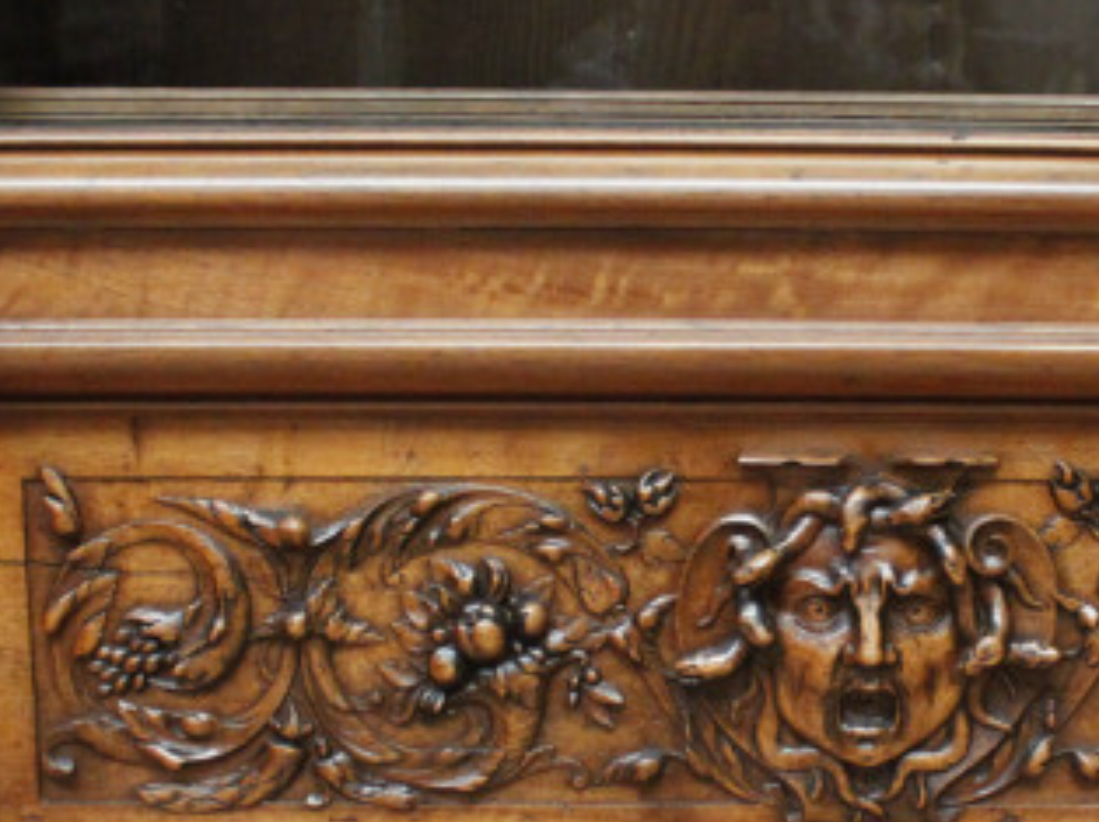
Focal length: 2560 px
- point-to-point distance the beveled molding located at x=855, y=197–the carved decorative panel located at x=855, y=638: 7.6 inches
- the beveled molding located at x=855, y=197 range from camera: 43.6 inches
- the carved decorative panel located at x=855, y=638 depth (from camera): 44.7 inches
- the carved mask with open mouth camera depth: 44.6 inches
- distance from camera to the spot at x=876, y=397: 44.6 inches
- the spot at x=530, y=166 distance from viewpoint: 43.7 inches
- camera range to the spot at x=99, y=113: 45.0 inches
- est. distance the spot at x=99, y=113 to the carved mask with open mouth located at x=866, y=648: 16.4 inches
